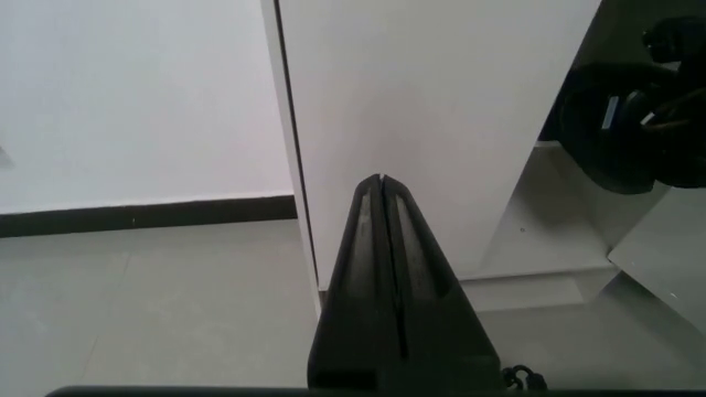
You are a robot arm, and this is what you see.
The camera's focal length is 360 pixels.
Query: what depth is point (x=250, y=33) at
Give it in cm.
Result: Maybe 43.8 cm.
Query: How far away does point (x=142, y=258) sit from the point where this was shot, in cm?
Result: Around 61.0 cm.
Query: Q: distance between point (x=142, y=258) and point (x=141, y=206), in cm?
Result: Best guess: 8.9 cm.
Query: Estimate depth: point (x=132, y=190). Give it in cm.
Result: Depth: 58.5 cm.
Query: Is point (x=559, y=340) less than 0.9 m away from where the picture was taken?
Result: yes
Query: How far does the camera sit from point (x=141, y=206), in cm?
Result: Roughly 60.2 cm.
